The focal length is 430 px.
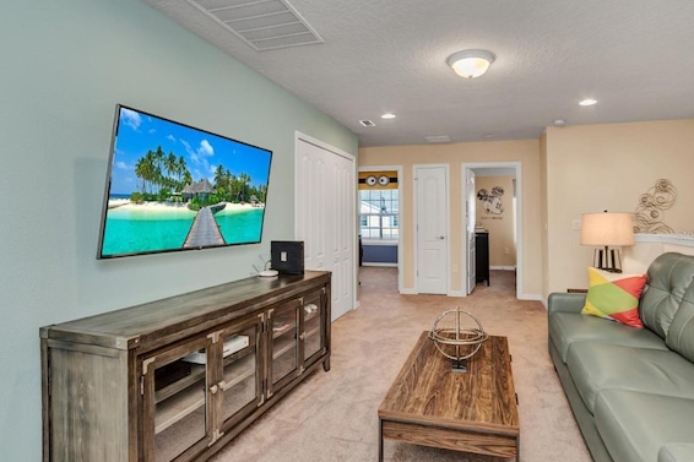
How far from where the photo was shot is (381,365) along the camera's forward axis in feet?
11.6

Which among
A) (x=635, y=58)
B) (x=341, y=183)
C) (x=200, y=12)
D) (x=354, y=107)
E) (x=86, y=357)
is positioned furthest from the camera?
(x=341, y=183)

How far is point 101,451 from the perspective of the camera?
1.64 m

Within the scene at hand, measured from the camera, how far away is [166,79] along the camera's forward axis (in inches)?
97.2

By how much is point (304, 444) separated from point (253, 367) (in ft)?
1.65

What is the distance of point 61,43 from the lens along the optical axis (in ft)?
6.11

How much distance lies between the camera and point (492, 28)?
2642 millimetres

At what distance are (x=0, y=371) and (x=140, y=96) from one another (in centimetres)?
143

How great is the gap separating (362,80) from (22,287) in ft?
9.09

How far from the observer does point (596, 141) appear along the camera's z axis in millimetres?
5349

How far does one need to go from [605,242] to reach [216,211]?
11.7 feet

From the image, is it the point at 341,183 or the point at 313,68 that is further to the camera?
the point at 341,183

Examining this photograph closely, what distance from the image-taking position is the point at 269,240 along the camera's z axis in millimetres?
3578

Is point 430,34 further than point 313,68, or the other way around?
point 313,68

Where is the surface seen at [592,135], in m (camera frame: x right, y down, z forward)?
(3.02, -1.18, 5.35)

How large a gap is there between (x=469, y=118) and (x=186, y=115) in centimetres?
338

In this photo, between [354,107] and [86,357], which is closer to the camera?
[86,357]

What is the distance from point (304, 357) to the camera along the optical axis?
3065 millimetres

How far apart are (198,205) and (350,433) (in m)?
1.58

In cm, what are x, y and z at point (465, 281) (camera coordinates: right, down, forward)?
(182, 78, 667)

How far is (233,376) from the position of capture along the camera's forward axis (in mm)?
2269

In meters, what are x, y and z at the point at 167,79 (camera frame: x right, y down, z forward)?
(-1.03, -0.87, 2.48)

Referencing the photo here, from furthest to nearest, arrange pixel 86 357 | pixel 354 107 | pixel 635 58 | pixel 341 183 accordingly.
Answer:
pixel 341 183
pixel 354 107
pixel 635 58
pixel 86 357
